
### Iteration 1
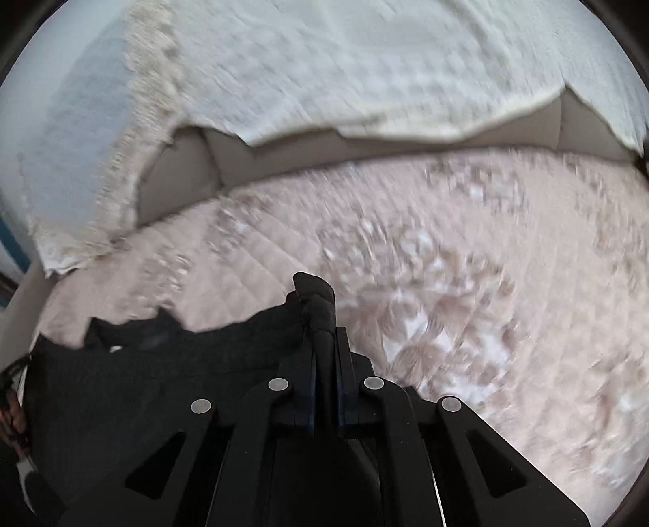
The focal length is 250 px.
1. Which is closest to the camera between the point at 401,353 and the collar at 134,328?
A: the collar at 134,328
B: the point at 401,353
B
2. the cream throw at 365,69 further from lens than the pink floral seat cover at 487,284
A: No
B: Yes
B
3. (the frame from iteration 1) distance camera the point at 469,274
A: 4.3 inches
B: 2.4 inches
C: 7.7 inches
C

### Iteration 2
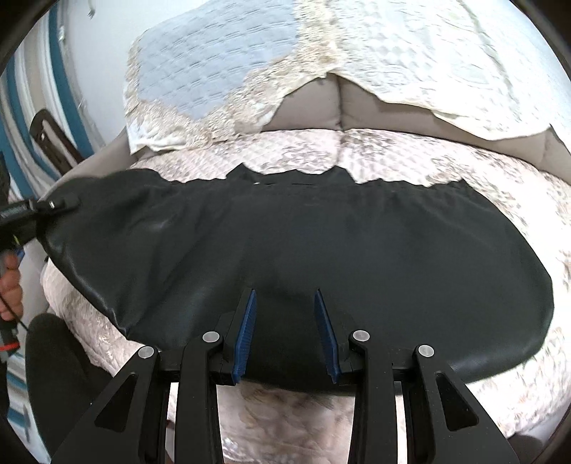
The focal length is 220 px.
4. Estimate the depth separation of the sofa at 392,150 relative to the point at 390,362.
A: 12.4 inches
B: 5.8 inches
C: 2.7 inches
A
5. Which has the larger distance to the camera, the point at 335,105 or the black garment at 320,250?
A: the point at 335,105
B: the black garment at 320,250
A
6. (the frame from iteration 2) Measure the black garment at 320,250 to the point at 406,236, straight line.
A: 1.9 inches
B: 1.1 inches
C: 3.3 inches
C

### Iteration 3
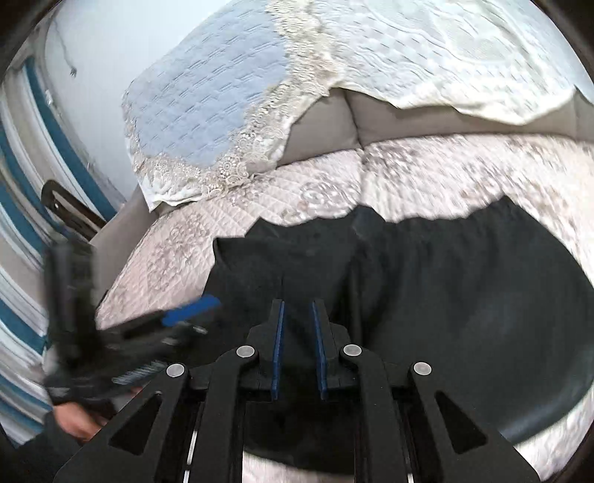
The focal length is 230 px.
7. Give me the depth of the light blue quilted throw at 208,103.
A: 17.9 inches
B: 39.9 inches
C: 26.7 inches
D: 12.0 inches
A
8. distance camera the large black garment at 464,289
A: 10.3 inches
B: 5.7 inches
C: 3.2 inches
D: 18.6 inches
B
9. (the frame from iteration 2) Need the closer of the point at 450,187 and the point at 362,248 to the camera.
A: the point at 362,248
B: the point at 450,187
A
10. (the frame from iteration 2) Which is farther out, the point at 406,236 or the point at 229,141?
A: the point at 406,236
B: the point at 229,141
B
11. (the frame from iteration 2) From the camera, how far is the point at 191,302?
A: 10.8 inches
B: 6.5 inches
B
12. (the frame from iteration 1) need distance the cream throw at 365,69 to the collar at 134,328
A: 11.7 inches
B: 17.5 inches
B
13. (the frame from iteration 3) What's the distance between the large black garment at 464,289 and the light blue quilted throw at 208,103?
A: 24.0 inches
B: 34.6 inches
A
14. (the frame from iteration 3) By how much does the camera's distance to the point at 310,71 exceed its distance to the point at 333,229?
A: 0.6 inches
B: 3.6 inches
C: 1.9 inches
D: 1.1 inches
B
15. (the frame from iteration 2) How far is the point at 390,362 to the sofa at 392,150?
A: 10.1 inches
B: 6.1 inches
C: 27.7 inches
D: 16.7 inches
D
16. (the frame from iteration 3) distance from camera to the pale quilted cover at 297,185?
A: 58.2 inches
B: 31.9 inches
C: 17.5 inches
C
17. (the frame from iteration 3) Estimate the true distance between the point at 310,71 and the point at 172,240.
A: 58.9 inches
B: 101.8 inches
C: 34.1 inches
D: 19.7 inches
D
